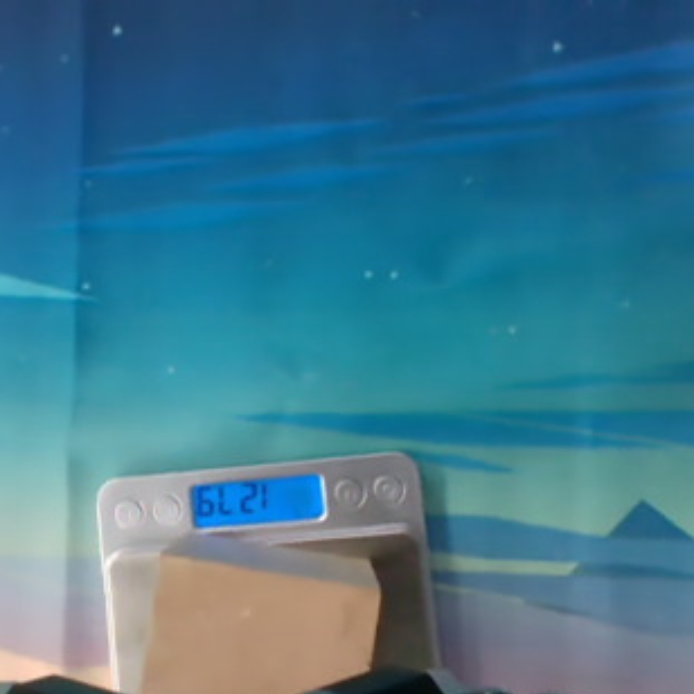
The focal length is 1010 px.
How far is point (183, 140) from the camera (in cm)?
34.5
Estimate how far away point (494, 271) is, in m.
0.334
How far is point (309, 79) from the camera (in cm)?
34.2
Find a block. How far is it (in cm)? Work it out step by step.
Pixel: (264, 609)
Opposite edges: (151, 621), (371, 652)
Size in the image = √((371 - 151)² + (652 - 621)²) = 222 px
True size ≈ 6.0 cm
Depth = focal length × true size / size in the image = 1010 × 6.0 / 222 = 27.3 cm
